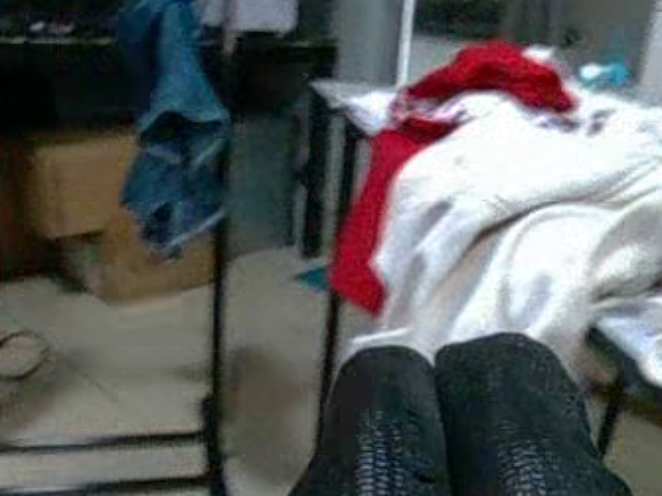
Relative to the camera, the point at (558, 485) sits at a depth of six centimetres.
Relative to the camera, the point at (522, 251) sits at a depth of forty-nine centimetres.
Relative to the camera, the point at (479, 396) sits at a depth of eight centimetres.
Relative to the camera, the point at (649, 117) sits at a depth of seventy-four centimetres.
